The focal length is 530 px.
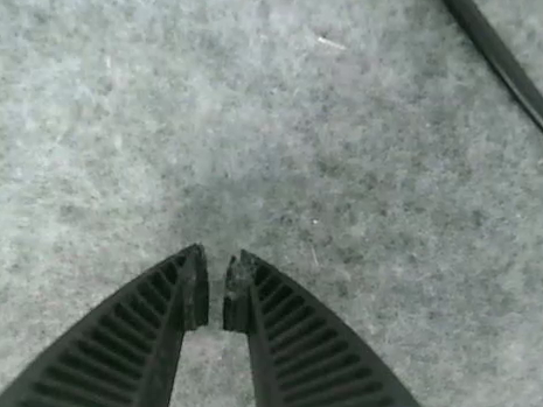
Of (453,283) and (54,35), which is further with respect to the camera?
(453,283)

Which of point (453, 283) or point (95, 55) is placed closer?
point (95, 55)

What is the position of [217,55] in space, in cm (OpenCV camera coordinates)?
(-1.2, -3.4, 11.8)

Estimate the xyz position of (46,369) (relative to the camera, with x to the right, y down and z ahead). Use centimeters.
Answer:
(-3.5, 2.6, 8.1)

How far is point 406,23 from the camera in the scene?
0.124 metres

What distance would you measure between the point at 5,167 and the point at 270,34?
67 millimetres

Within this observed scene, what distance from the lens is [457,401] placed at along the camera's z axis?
0.478 ft

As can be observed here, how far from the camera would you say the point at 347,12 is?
0.397ft

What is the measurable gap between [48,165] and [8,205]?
0.013 m

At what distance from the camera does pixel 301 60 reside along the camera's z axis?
121 millimetres

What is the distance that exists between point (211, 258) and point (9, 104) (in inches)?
2.26

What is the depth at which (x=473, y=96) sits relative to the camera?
0.426 feet

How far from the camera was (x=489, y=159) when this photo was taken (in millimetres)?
134

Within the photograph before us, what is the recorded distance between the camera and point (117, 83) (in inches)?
4.54

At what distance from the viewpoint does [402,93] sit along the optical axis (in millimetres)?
127

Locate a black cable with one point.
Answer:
(515, 75)
